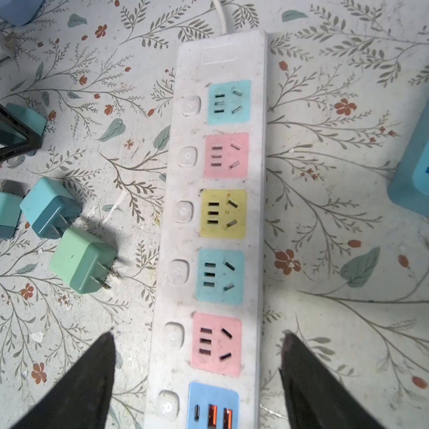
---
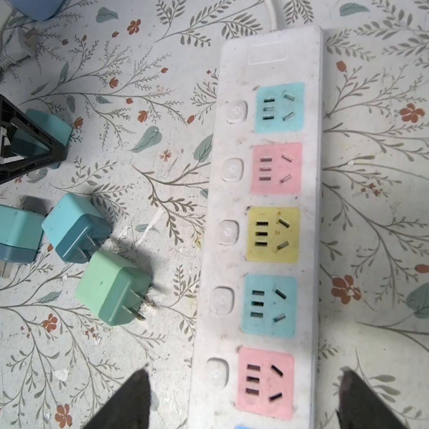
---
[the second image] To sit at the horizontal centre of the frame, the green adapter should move right.
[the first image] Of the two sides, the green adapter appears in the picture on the left.
